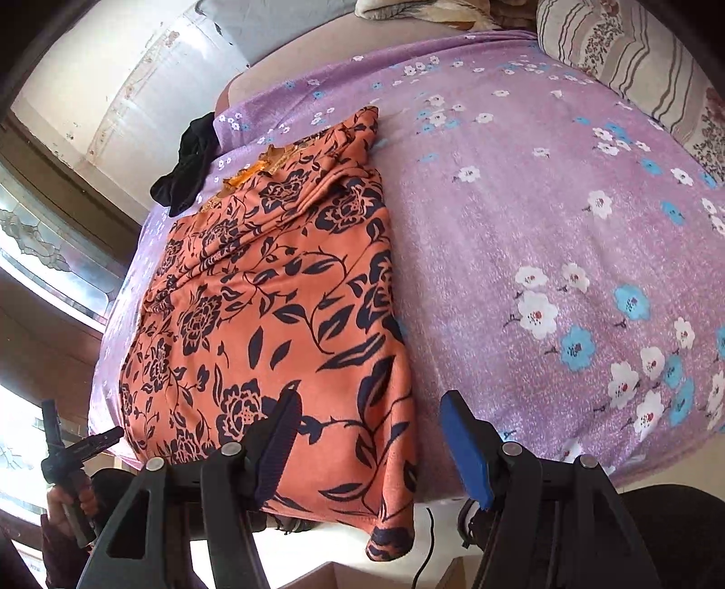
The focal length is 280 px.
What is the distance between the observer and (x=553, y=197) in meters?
0.157

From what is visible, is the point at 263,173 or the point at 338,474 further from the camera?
the point at 263,173

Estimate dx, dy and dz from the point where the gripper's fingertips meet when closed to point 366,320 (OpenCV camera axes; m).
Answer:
(-0.002, -0.037, 0.043)

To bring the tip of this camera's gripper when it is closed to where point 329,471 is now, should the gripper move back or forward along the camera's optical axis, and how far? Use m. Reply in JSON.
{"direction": "forward", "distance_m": 0.024}

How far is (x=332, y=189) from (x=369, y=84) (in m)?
0.362

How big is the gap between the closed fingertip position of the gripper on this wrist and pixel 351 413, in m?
0.029

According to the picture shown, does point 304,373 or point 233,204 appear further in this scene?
point 233,204

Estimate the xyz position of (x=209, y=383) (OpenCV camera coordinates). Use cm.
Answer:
(-14.6, 5.8, 22.3)

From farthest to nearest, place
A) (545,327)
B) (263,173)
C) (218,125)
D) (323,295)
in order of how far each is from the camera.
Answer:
(218,125), (263,173), (323,295), (545,327)

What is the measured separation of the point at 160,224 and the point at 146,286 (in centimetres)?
32.3

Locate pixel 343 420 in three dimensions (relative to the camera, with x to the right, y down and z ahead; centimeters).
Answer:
(-1.4, 5.7, 15.2)

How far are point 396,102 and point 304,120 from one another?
220 mm

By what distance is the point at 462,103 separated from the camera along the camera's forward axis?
264 millimetres

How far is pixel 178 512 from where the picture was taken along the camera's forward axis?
0.165 ft

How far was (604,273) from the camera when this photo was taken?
119mm

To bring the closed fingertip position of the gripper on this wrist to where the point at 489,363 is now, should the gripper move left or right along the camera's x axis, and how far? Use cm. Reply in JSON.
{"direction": "right", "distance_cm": 6.6}

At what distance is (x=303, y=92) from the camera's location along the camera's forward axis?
0.467 metres

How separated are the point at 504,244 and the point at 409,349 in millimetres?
92

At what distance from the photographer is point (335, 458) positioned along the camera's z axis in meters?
0.152

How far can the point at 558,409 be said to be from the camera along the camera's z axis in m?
0.115

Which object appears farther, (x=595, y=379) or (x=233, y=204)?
(x=233, y=204)

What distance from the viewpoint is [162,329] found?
1.017 ft

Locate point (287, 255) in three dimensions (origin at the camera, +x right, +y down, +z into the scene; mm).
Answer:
(-76, -62, 254)

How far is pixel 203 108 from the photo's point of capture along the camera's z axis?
2.194ft

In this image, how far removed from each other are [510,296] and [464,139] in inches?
7.62

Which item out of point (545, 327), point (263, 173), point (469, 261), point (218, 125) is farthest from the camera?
point (218, 125)

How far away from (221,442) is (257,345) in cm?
9.1
